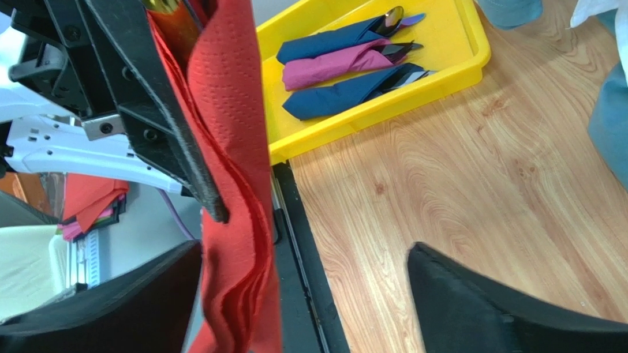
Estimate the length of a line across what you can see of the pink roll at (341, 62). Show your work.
Physical size ≈ 16.1 cm
Opposite edges: (282, 77), (381, 53)
Size in the image = √((381 - 282)² + (77 - 53)²) = 102 px
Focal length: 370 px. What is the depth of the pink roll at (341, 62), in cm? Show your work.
Distance = focal length · physical size / size in the image = 370 · 16.1 / 102 = 58.4 cm
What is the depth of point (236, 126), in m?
0.126
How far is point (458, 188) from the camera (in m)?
0.447
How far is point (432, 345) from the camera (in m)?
0.121
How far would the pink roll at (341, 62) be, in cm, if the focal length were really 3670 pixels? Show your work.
Distance = focal length · physical size / size in the image = 3670 · 16.1 / 102 = 579.3 cm
